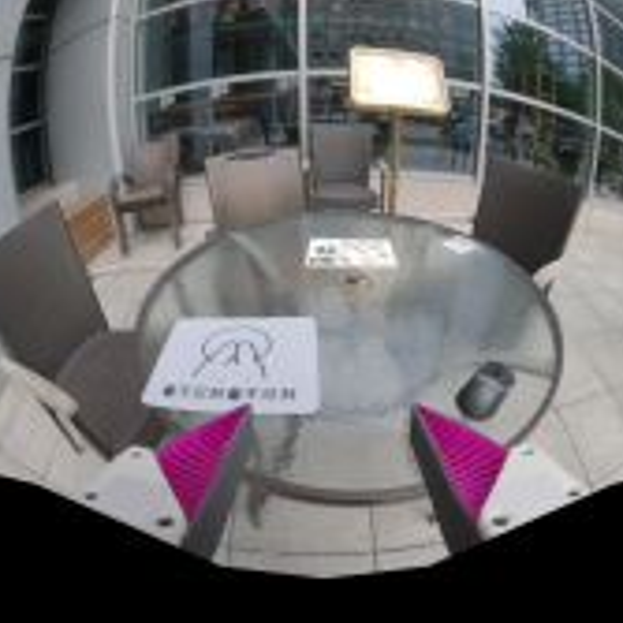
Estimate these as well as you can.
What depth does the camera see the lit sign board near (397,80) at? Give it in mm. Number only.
1081
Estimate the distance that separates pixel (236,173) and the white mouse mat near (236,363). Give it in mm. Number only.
1282
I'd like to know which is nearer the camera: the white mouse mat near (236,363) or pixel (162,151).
white mouse mat near (236,363)
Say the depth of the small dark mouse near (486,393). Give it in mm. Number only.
391
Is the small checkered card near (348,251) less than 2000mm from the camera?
yes
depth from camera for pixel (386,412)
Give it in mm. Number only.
426
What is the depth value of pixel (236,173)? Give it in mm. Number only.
1501
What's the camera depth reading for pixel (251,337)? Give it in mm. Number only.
559
